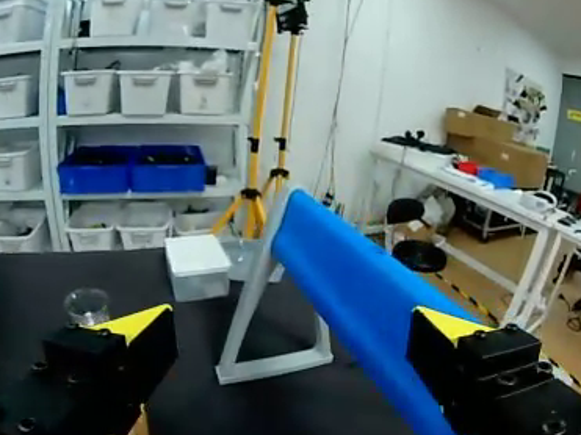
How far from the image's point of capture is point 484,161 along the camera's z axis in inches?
107.68

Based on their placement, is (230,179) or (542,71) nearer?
(230,179)

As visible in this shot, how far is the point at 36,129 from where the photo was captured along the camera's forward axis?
1700 millimetres

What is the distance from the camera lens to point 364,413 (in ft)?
1.19

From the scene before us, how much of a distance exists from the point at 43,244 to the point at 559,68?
6864 mm

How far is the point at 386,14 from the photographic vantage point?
238.8 centimetres

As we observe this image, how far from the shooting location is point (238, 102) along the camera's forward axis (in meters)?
2.12

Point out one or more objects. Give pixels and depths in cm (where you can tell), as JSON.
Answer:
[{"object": "beaker", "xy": [83, 304]}, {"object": "white box", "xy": [198, 263], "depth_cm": 55.5}]

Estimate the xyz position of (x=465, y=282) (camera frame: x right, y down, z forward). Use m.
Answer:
(1.290, 0.499, 2.172)

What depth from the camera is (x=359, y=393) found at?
15.54 inches

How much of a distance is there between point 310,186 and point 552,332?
2169 millimetres

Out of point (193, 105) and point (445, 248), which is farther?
point (445, 248)

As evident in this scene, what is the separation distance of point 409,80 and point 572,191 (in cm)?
380.9

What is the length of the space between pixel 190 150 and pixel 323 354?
194.7 centimetres

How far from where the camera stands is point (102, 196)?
5.218 feet

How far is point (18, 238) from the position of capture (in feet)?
4.46

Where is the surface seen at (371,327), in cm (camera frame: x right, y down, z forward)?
(5.0, 6.9, 19.3)

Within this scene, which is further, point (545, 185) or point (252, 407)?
point (545, 185)
